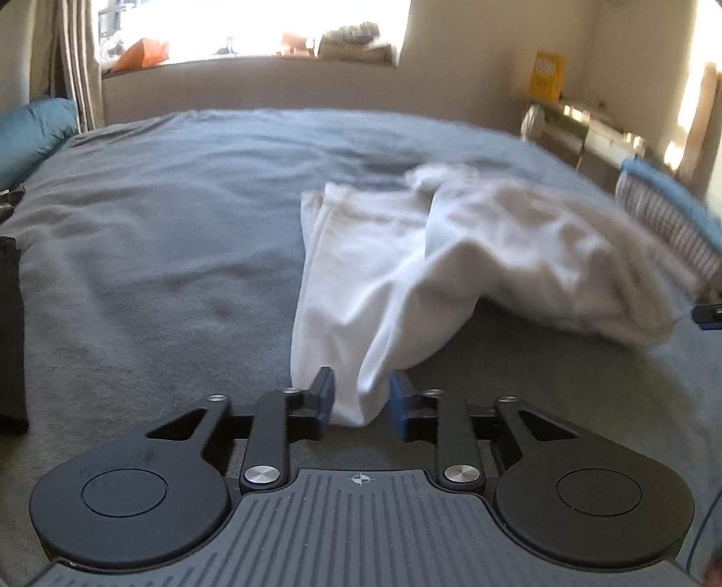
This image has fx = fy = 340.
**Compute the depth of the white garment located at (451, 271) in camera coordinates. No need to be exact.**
Approximately 0.18 m

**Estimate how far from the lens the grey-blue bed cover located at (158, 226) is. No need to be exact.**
Approximately 0.31 m

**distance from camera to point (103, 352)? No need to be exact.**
Approximately 0.19 m

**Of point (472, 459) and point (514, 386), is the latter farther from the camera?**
Yes

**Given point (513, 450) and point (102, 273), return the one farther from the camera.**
Point (102, 273)

